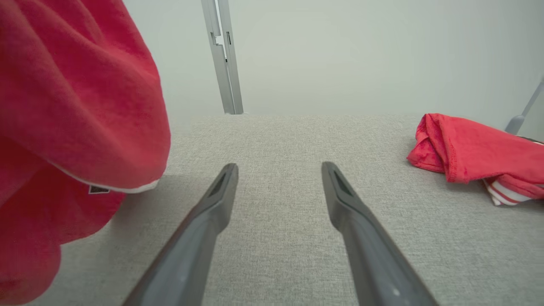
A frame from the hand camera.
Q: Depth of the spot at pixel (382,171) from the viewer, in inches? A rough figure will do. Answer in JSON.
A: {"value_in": 10}
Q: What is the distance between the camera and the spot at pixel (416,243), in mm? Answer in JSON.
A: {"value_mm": 183}
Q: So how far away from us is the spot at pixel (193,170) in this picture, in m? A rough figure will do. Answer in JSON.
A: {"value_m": 0.28}
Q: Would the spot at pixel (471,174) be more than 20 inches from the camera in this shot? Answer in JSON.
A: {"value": false}
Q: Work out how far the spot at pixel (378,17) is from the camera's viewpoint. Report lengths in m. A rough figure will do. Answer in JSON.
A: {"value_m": 0.56}
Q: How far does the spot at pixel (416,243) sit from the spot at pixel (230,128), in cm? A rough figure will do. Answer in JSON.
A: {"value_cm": 31}
